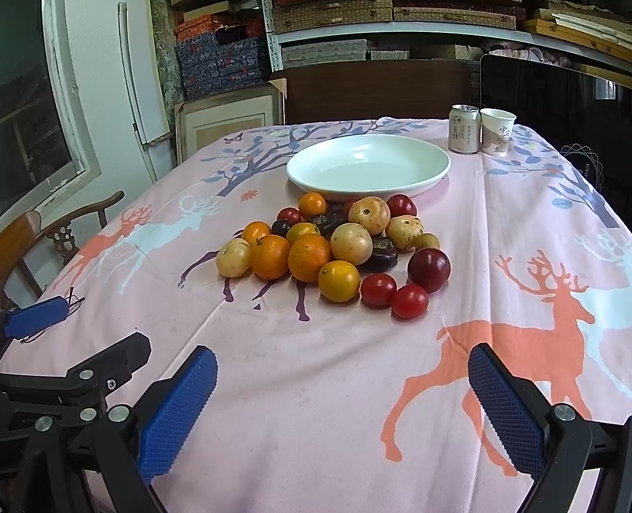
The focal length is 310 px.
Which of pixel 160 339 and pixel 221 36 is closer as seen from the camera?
pixel 160 339

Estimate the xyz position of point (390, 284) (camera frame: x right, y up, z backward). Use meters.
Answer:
(0.064, -0.024, -0.263)

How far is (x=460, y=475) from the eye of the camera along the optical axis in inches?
5.44

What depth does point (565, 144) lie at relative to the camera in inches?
37.17

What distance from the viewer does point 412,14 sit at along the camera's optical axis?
0.962m

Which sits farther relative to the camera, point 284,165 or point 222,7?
point 222,7

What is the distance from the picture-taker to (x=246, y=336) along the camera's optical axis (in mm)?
266

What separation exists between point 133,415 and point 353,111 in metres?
1.401

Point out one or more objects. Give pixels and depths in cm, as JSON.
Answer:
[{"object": "small red tomatoes", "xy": [408, 300], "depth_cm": 24.7}, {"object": "oranges", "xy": [309, 256], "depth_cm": 28.8}]

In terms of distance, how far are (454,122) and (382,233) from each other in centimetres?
35.3

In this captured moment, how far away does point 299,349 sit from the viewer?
247 mm

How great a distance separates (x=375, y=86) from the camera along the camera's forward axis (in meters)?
1.187

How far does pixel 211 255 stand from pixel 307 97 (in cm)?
116.9

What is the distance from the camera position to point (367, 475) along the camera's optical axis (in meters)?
0.153

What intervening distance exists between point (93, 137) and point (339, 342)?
1.485 meters

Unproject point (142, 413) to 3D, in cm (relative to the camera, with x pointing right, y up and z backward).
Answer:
(-4.9, -4.3, -6.9)

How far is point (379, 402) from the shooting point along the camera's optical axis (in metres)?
0.195

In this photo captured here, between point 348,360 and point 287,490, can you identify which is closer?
point 287,490
